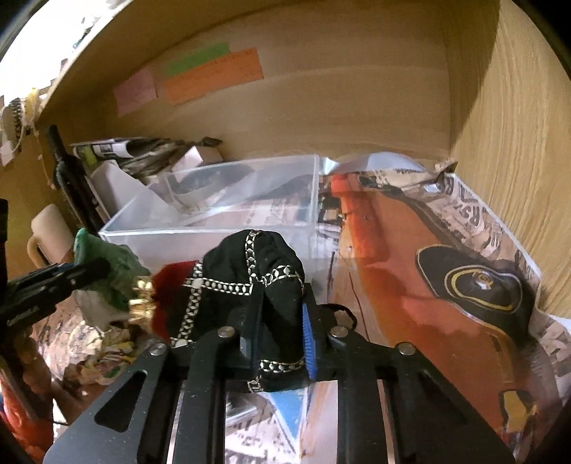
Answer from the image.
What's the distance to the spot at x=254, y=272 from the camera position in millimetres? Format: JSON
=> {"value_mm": 134}
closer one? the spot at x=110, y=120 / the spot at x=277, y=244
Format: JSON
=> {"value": "spot at x=277, y=244"}
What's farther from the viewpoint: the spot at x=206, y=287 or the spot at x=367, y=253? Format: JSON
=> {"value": "spot at x=367, y=253"}
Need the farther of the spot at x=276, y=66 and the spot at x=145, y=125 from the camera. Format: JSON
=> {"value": "spot at x=145, y=125"}
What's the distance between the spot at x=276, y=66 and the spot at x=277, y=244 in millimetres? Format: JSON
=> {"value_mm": 325}
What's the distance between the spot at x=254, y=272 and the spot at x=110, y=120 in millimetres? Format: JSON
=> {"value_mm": 611}
